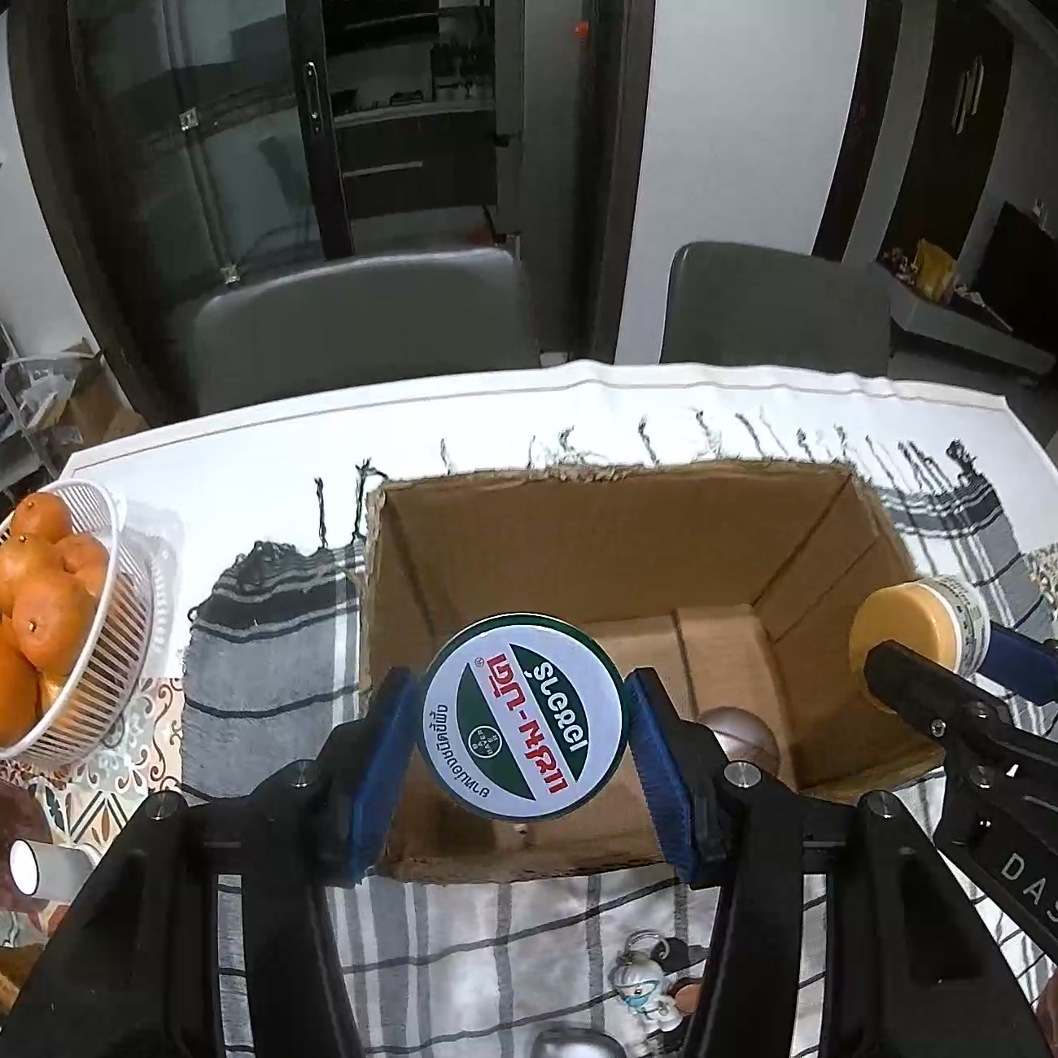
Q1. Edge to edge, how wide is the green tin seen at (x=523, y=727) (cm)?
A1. Approx. 4.3 centimetres

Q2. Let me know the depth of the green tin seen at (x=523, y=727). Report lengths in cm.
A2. Approx. 10.1 centimetres

